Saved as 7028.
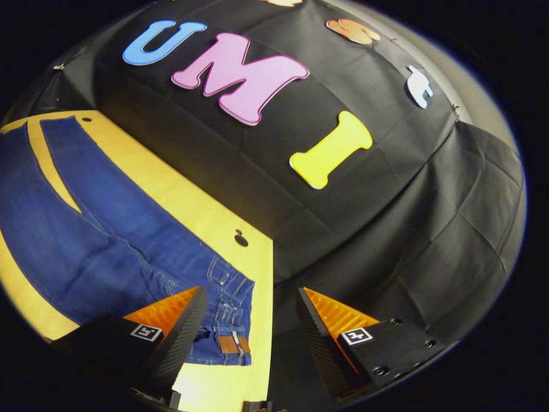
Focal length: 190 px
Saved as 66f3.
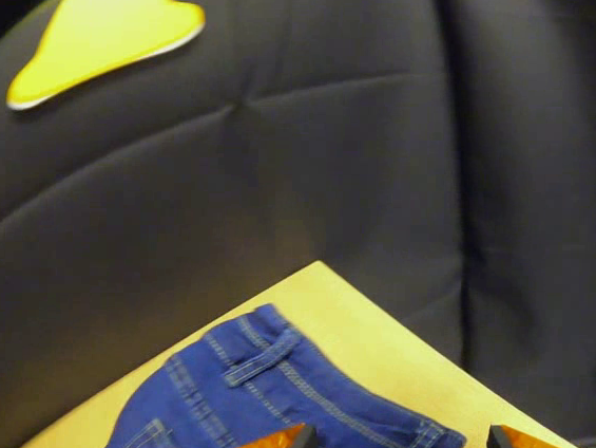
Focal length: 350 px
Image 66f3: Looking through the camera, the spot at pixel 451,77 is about three hundred sixty-two millimetres away.
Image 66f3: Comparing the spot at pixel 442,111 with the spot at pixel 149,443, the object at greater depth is the spot at pixel 442,111.
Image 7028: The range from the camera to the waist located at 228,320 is two hundred sixty-eight millimetres.
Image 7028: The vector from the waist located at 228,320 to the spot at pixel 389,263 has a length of six hundred fifty-one millimetres.
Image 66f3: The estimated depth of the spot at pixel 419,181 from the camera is four hundred twenty-one millimetres.
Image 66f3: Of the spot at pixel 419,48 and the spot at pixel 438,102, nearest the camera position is the spot at pixel 419,48.
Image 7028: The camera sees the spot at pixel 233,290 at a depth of three hundred fifty-seven millimetres.
